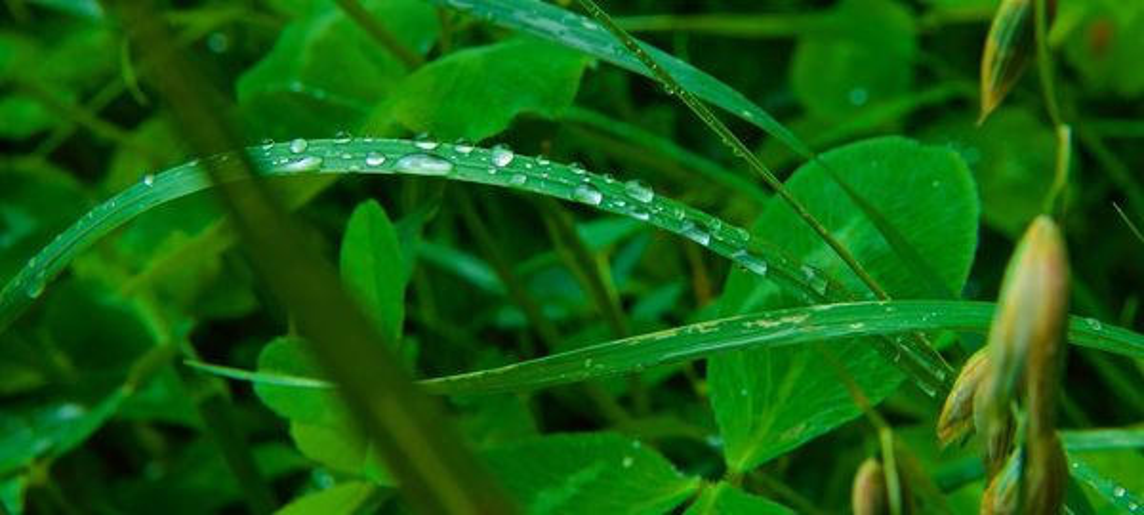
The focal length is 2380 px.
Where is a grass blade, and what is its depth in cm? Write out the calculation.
Position in the image: (752, 340)
Edges: (187, 363), (1141, 340)
Apparent size = sqrt((1141 - 187)^2 + (363 - 340)^2) = 954 px
Real size: about 8.9 cm
Distance = focal length * real size / apparent size = 2380 * 8.9 / 954 = 22.2 cm
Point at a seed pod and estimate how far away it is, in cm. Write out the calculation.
Position in the image: (1028, 330)
Edges: (1007, 424), (1047, 218)
Apparent size = sqrt((1047 - 1007)^2 + (424 - 218)^2) = 210 px
Real size: about 1.6 cm
Distance = focal length * real size / apparent size = 2380 * 1.6 / 210 = 18.1 cm
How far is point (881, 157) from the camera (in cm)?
26.4
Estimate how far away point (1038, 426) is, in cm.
18.3
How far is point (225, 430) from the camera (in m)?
0.308
